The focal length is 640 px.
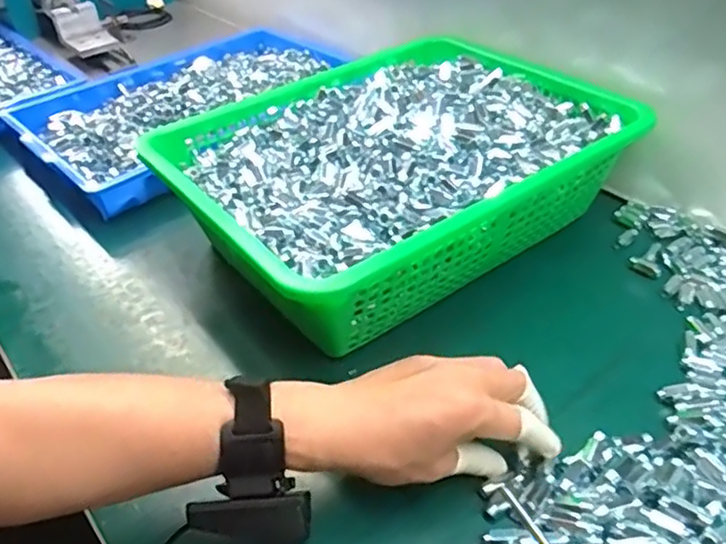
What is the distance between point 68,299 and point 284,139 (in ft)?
0.829

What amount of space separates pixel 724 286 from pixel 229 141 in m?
0.467

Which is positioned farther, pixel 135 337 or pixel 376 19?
pixel 376 19

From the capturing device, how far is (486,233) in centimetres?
51.5

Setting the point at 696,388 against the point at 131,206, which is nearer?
the point at 696,388

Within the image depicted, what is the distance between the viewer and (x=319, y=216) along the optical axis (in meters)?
0.510

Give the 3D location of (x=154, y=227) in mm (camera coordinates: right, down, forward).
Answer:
(-225, -48, 688)

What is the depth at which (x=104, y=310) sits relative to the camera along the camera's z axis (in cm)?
58.7

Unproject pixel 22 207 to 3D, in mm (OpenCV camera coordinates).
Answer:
(-387, -73, 726)

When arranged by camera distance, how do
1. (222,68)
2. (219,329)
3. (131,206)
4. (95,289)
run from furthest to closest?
(222,68)
(131,206)
(95,289)
(219,329)

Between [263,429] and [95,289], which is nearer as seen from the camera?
[263,429]

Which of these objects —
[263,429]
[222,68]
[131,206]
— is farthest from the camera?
[222,68]

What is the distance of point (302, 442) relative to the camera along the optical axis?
36.0 centimetres

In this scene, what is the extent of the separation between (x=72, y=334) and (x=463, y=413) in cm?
37.0

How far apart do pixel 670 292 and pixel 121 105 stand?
27.71 inches

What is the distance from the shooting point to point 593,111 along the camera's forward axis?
0.614m

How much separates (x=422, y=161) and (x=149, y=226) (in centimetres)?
31.5

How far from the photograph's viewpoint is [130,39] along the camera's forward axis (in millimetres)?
1075

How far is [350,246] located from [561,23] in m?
0.357

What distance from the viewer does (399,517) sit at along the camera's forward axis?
408 mm

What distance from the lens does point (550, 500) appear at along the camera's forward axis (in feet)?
1.292

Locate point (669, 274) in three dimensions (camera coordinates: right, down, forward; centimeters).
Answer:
(27.1, 0.2, 56.6)

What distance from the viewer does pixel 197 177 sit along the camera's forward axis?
0.593m
